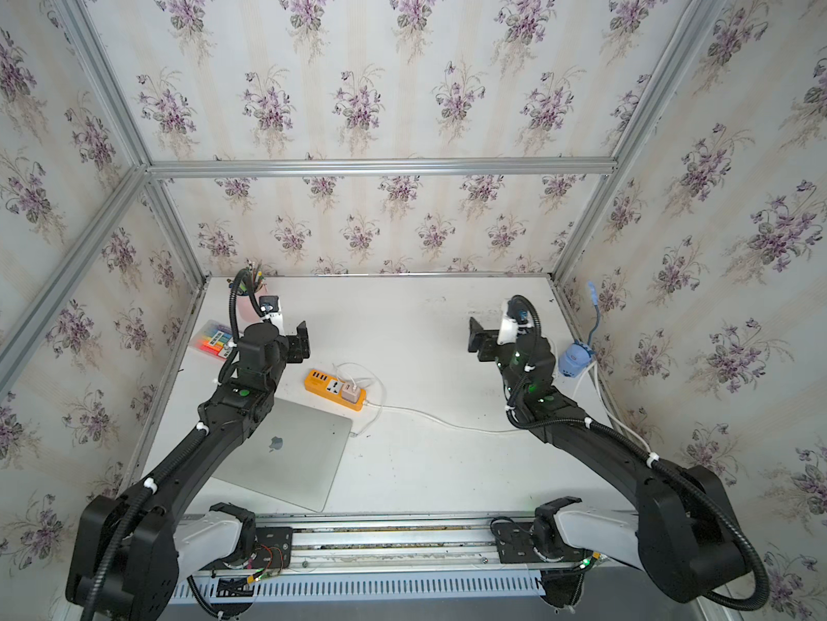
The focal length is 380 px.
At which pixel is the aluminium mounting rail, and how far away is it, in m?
(265, 545), 0.734 m
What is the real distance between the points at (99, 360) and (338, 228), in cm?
68.6
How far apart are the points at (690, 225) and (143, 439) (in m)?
1.333
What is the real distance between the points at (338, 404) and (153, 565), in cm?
56.1
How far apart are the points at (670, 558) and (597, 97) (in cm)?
91.4
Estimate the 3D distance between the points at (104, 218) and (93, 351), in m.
0.278
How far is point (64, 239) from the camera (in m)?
0.720
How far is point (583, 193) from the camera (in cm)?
104.1
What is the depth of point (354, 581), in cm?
71.0
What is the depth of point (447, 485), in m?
0.819
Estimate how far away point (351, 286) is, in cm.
121.5
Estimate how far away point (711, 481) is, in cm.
43.0
